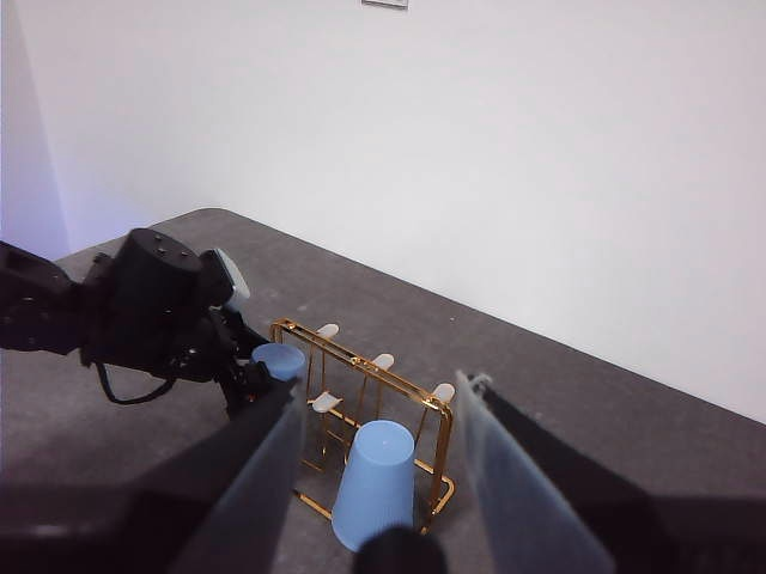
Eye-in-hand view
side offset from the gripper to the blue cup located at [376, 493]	left by 14 mm
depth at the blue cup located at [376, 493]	483 mm
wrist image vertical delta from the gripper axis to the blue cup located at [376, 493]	down by 276 mm
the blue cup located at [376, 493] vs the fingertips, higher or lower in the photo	lower
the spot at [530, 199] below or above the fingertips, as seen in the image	above
